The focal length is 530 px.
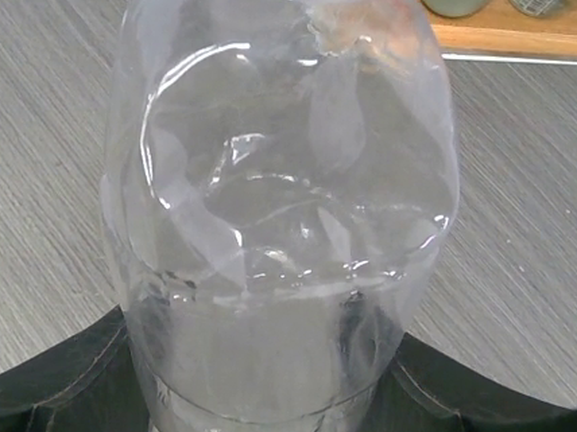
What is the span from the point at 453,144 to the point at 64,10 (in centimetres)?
31.2

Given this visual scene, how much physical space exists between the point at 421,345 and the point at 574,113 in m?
0.408

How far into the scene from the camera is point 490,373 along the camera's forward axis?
355 mm

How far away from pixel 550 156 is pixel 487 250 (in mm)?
101

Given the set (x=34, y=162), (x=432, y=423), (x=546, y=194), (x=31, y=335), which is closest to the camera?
(x=432, y=423)

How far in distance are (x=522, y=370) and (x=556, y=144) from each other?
0.595ft

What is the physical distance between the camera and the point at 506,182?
0.407m

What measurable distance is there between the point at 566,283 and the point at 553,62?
189 millimetres

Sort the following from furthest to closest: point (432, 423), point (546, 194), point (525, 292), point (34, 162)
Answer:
1. point (546, 194)
2. point (525, 292)
3. point (34, 162)
4. point (432, 423)

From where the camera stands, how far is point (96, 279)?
0.333 m

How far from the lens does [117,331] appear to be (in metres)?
0.108

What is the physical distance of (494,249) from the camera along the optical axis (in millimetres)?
386

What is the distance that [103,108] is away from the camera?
374 mm

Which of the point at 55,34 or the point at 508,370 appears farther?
the point at 55,34

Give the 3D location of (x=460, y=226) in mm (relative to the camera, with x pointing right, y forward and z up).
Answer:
(124, 388, -8)

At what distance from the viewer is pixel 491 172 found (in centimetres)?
40.7

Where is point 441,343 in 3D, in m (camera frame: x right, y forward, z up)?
(0.103, 0.357, -0.086)

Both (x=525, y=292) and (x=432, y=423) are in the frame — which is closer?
(x=432, y=423)

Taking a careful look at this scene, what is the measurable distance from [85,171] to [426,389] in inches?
12.76

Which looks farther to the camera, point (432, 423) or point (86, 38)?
point (86, 38)

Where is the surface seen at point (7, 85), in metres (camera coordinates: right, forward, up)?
(-0.200, 0.368, 0.093)

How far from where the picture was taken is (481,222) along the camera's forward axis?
0.392 meters

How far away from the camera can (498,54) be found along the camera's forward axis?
44.1 centimetres
